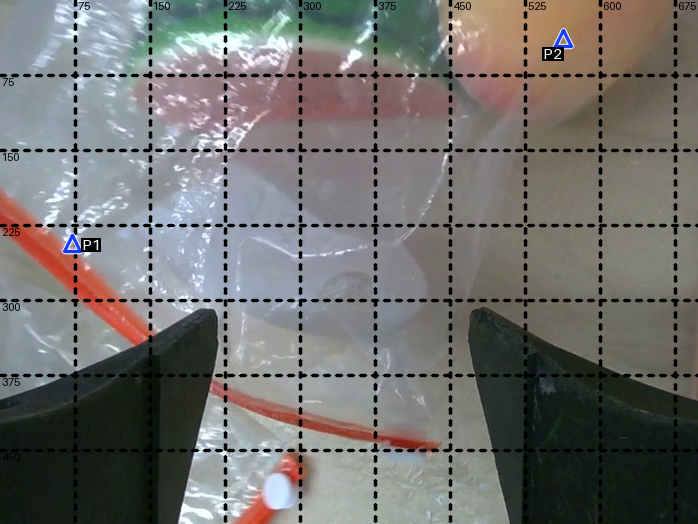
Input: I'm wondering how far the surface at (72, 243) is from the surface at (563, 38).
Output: 267 millimeters.
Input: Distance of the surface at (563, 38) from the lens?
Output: 141 millimeters.
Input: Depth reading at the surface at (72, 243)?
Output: 269 millimeters.
